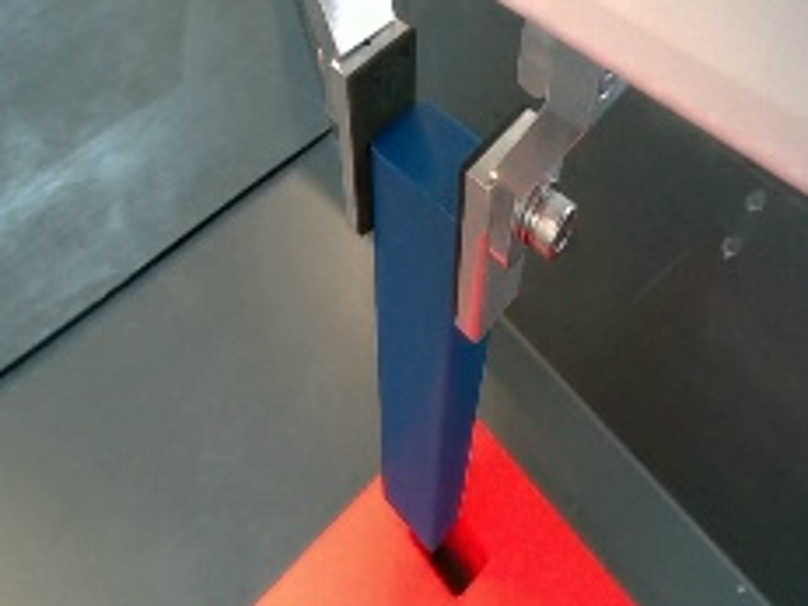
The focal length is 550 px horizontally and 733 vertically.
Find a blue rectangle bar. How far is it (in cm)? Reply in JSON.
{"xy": [428, 376], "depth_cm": 16.6}
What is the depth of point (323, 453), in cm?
35.3
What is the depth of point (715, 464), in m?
0.296
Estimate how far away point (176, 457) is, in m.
0.359
